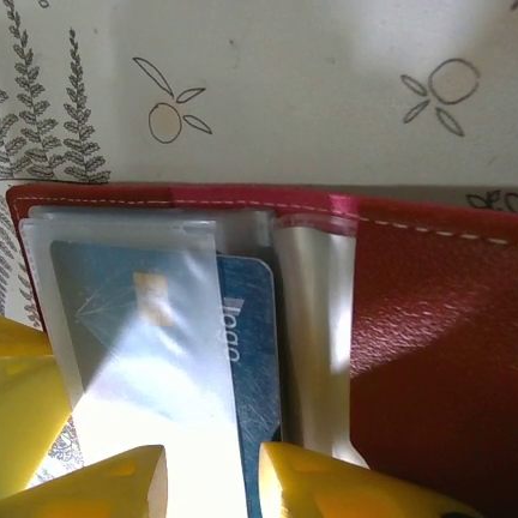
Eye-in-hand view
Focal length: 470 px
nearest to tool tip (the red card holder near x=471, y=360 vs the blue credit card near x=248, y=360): blue credit card
